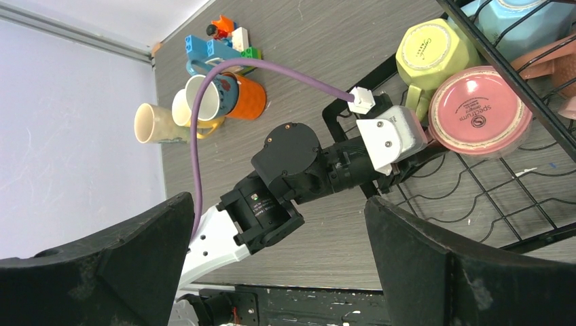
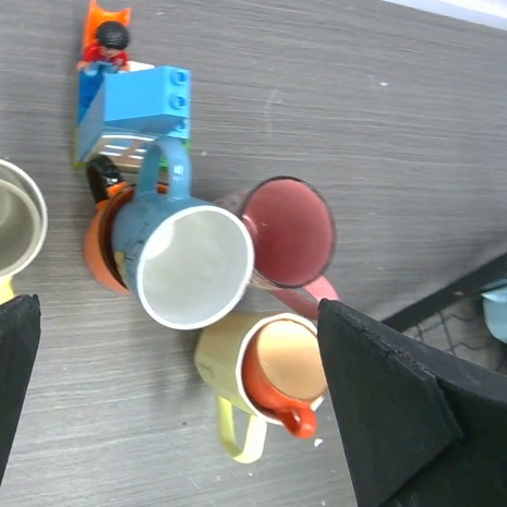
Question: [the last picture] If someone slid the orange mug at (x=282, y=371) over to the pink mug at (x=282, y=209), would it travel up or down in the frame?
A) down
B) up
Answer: B) up

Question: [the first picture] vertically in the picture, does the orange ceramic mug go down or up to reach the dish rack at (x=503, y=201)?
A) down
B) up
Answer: A) down

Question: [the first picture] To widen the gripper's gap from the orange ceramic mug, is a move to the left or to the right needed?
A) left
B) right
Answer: A) left

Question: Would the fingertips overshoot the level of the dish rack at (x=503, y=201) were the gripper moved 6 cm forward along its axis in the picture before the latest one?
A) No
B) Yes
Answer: A) No

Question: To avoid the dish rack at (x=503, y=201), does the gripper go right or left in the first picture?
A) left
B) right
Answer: A) left

